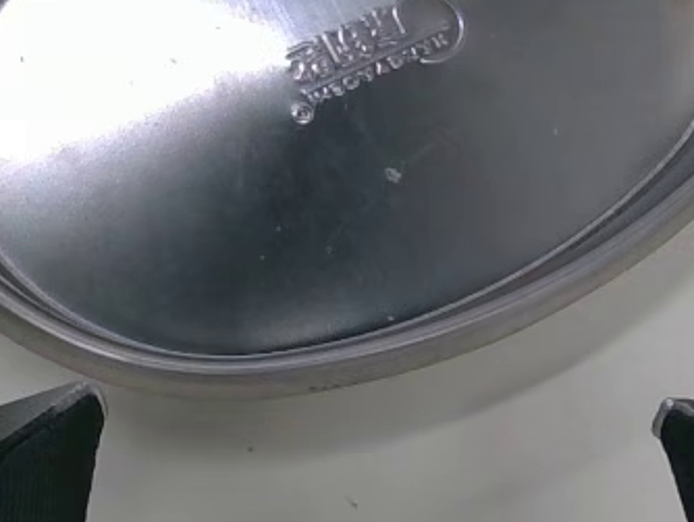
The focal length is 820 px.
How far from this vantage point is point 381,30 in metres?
0.168

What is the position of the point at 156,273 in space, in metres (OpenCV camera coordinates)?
(-0.035, 0.002, 0.151)

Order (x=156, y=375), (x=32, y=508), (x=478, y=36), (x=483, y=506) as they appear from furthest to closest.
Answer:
(x=478, y=36), (x=483, y=506), (x=156, y=375), (x=32, y=508)

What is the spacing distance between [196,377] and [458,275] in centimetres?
5.9

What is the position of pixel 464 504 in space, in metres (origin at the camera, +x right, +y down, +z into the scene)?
(0.022, 0.045, 0.147)

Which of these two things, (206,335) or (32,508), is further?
(206,335)

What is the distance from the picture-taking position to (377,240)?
0.160m

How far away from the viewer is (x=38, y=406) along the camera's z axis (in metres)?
0.088

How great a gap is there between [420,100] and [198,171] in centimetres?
4.7

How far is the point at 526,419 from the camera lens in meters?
0.153

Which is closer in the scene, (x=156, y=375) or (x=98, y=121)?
(x=156, y=375)

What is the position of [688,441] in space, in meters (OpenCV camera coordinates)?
(0.041, 0.022, 0.096)

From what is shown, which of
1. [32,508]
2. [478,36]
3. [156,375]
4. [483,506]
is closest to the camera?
[32,508]

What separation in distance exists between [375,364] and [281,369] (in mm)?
15

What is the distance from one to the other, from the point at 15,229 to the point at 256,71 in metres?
0.055

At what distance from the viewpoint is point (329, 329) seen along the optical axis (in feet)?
0.505

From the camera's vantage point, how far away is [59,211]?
0.150 m

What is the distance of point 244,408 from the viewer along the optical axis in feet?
0.477

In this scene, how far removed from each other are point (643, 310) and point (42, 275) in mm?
115

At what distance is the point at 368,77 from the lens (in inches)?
6.54

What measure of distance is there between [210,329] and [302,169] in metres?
0.036

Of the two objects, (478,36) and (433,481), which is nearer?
(433,481)

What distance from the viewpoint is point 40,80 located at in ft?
0.511
